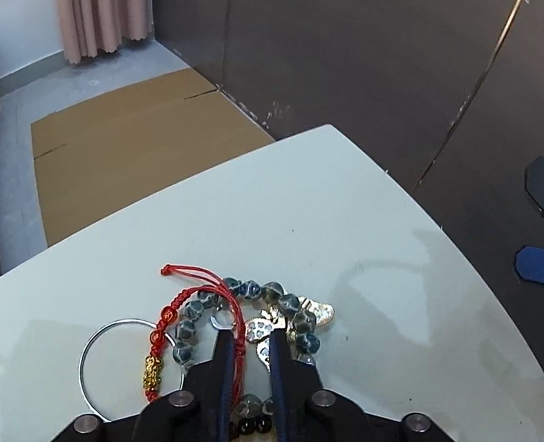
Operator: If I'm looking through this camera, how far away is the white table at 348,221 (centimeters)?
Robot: 18.2 centimeters
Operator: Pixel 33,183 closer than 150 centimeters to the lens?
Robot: yes
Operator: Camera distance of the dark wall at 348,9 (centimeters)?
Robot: 51.9 centimeters
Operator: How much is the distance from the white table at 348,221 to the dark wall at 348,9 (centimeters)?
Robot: 56.6 centimeters
